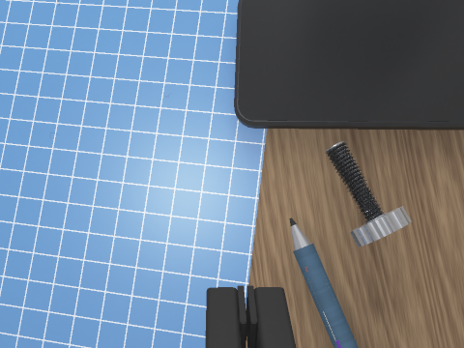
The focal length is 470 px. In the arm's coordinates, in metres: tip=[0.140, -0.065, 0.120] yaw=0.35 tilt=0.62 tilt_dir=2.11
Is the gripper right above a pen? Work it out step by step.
Pen: pixel (321, 290)
Where the gripper would land, going straight down: (255, 286)
Gap right in the image ≈ 0.028 m
Gap up in the image ≈ -0.001 m
Image right, in the arm's axes = (cos(yaw), sin(yaw)) = (cos(0.35), sin(0.35)) = (0.939, 0.343)
Image up, in the arm's axes = (-sin(yaw), cos(yaw)) = (-0.343, 0.939)
Move = gap right × image right + gap up × image up = 0.028 × (0.939, 0.343) + (-0.001) × (-0.343, 0.939) = (0.027, 0.009) m
Goal = tip + move = (0.140, -0.065) + (0.027, 0.009) = (0.167, -0.056) m
Length of the move = √(0.027² + 0.009²) = 0.028 m
Lined up (within 0.02 m)? 0.028 ≥ 0.02, so no
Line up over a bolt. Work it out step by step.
Bolt: pixel (365, 200)
Where the gripper would land, going straight down: (255, 286)
Gap right in the image ≈ 0.047 m
Gap up in the image ≈ 0.036 m
Image right, in the arm's axes = (cos(yaw), sin(yaw)) = (cos(0.35), sin(0.35)) = (0.939, 0.343)
Image up, in the arm's axes = (-sin(yaw), cos(yaw)) = (-0.343, 0.939)
Move = gap right × image right + gap up × image up = 0.047 × (0.939, 0.343) + 0.036 × (-0.343, 0.939) = (0.032, 0.050) m
Goal = tip + move = (0.140, -0.065) + (0.032, 0.050) = (0.172, -0.015) m
Length of the move = √(0.032² + 0.050²) = 0.059 m
Already lined up (within 0.02 m)? 0.059 ≥ 0.02, so no
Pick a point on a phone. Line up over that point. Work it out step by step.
Phone: pixel (382, 64)
Where the gripper would land, going straight down: (255, 286)
Gap right in the image ≈ 0.058 m
Gap up in the image ≈ 0.098 m
Image right, in the arm's axes = (cos(yaw), sin(yaw)) = (cos(0.35), sin(0.35)) = (0.939, 0.343)
Image up, in the arm's axes = (-sin(yaw), cos(yaw)) = (-0.343, 0.939)
Move = gap right × image right + gap up × image up = 0.058 × (0.939, 0.343) + 0.098 × (-0.343, 0.939) = (0.021, 0.112) m
Goal = tip + move = (0.140, -0.065) + (0.021, 0.112) = (0.161, 0.047) m
Length of the move = √(0.021² + 0.112²) = 0.114 m
Already lined up (within 0.02 m)? 0.114 ≥ 0.02, so no
